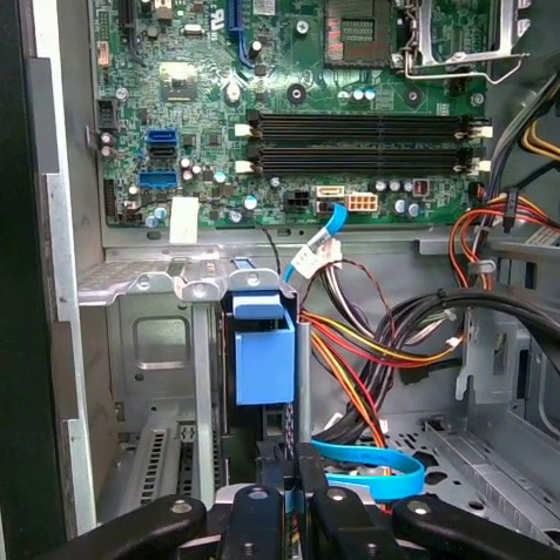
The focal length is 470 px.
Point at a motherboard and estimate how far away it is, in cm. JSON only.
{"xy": [270, 108], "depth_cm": 28.5}
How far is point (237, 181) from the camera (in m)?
0.29
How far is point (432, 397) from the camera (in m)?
0.34
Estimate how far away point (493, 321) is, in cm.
27.8
